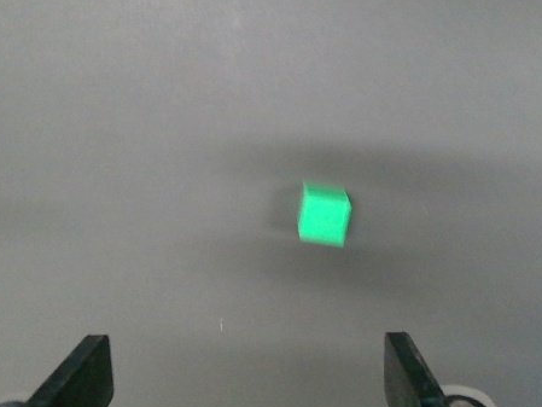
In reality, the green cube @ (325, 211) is 1.5 inches wide.
